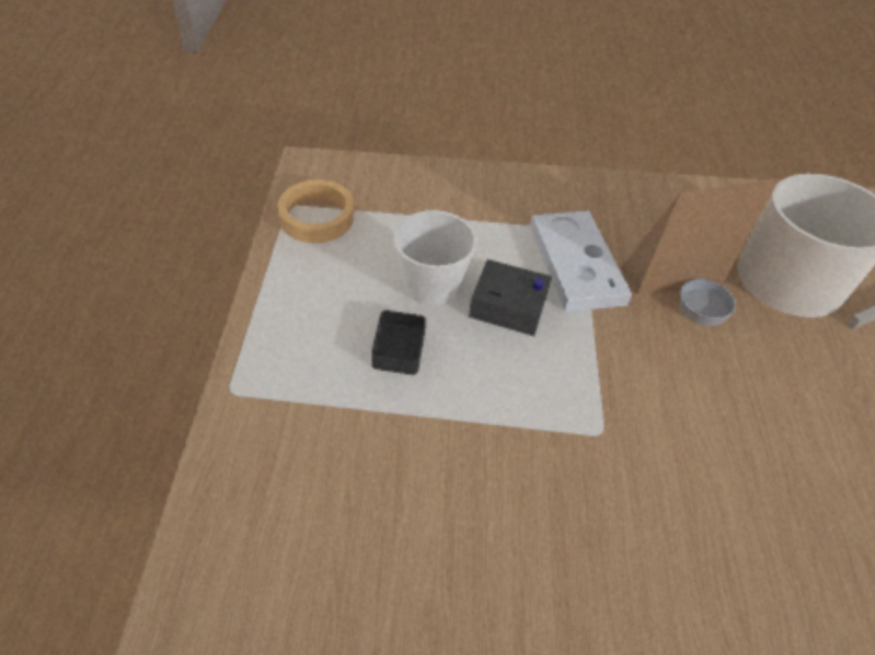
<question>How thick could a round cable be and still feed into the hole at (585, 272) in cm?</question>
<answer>approximately 2.5cm</answer>
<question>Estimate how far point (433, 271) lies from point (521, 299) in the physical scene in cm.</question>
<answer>approximately 10.3cm</answer>
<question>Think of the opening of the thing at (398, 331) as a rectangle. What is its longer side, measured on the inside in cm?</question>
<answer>approximately 6.2cm</answer>
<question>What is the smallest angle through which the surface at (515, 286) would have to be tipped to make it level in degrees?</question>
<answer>approximately 0 deg</answer>
